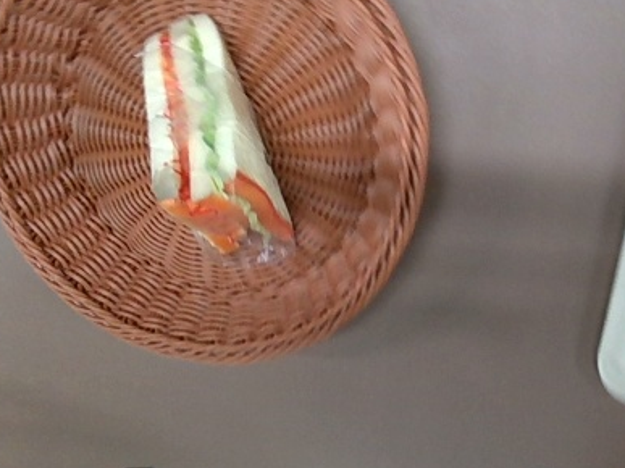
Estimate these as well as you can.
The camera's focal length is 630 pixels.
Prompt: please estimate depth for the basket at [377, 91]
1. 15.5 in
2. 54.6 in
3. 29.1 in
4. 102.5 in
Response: 1. 15.5 in

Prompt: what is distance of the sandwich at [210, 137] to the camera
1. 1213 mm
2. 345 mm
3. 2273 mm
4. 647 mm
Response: 2. 345 mm

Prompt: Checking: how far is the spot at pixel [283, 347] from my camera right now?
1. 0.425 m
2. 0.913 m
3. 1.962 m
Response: 1. 0.425 m

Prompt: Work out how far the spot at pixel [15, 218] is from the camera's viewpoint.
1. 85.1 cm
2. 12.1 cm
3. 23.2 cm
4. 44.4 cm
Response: 4. 44.4 cm

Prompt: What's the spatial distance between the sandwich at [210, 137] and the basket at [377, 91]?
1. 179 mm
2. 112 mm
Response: 2. 112 mm

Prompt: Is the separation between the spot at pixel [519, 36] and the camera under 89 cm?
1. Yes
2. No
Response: 1. Yes

